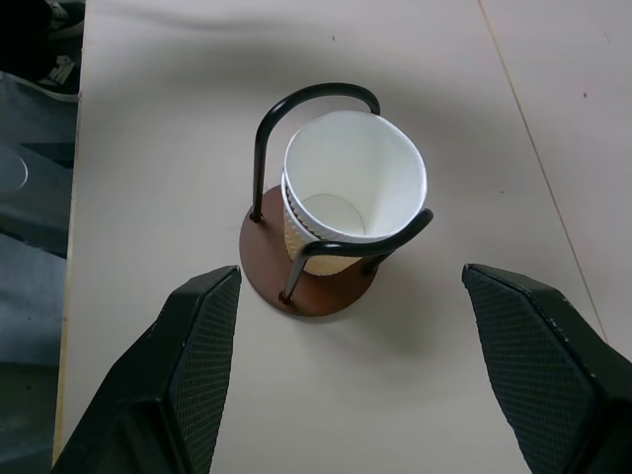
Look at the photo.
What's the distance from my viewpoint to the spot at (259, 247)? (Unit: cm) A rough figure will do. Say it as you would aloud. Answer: Twenty-nine centimetres.
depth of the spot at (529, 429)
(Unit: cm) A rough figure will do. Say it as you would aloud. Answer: Seven centimetres.
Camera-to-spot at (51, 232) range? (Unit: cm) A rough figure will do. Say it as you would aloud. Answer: Forty-nine centimetres.
